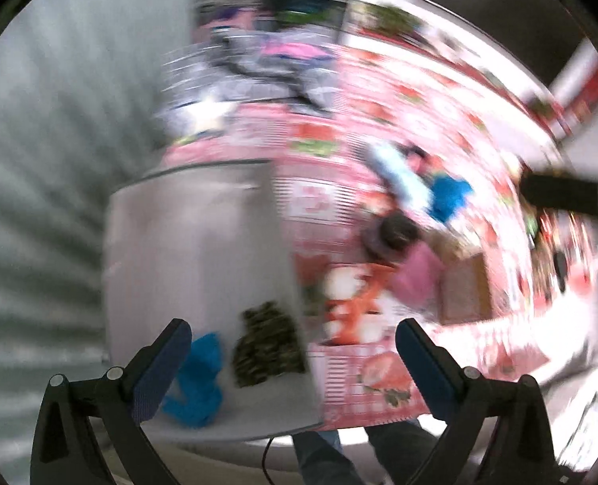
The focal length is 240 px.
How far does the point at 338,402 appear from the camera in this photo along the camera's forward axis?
0.870 feet

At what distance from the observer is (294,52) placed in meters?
0.397

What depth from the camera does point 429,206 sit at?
1.230 ft

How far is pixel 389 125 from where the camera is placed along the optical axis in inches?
17.76

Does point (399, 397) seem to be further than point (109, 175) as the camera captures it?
No

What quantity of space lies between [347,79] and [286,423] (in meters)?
0.667

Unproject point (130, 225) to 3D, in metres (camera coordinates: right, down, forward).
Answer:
(-0.225, -0.024, 0.270)

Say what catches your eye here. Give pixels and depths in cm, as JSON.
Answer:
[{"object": "grey container", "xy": [188, 239], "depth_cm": 31.6}, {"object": "pink strawberry tablecloth", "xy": [323, 203], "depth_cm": 36.4}]

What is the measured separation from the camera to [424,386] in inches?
2.85

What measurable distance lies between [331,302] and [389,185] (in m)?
0.248

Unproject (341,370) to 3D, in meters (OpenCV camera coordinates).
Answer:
(0.056, 0.168, 0.285)

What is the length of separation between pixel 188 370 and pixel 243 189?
0.784ft

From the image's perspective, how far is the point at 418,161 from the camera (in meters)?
0.376

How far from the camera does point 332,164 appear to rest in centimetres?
39.2

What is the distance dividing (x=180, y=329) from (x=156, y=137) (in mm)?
1171

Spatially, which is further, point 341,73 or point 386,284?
point 341,73

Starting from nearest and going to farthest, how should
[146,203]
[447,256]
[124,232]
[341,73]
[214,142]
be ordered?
[124,232] < [146,203] < [447,256] < [214,142] < [341,73]

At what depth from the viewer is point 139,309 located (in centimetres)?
25.9
